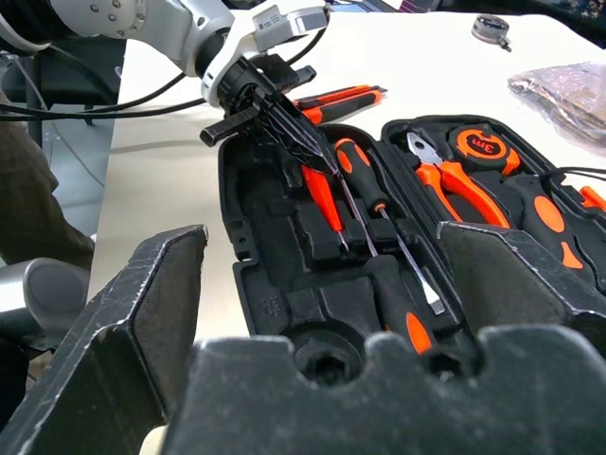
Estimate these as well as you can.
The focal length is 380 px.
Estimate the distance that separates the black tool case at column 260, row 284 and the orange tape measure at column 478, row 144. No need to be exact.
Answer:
25 centimetres.
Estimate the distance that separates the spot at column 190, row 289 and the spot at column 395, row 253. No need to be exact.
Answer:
20 centimetres.
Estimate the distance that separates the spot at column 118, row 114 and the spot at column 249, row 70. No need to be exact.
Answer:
15 centimetres.
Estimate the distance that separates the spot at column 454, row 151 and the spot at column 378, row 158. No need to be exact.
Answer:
8 centimetres.
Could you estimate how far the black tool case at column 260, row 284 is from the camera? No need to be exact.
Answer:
23 centimetres.
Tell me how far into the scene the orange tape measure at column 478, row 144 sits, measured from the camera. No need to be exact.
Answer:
35 centimetres.
